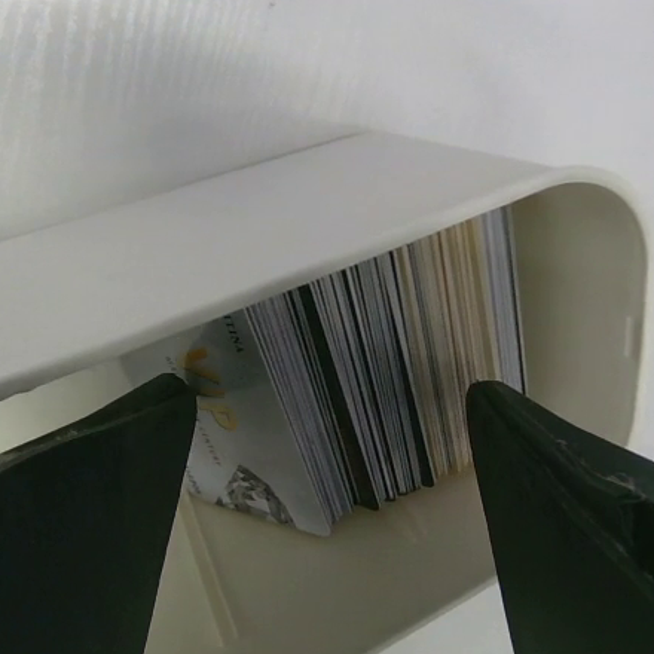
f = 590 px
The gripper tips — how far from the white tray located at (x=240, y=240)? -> 0.054 m
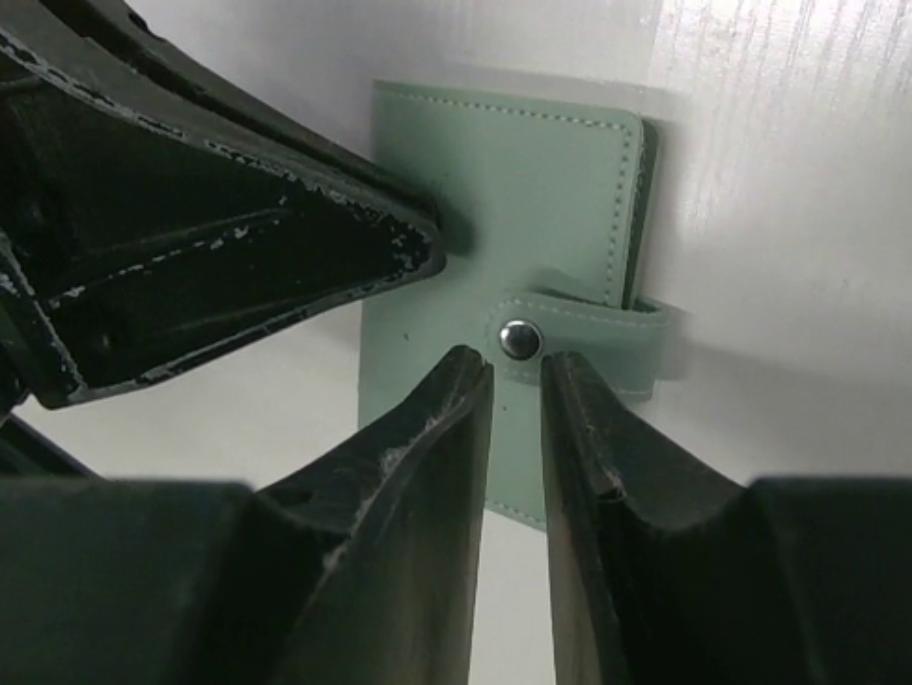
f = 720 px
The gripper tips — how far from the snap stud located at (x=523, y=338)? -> 0.022 m
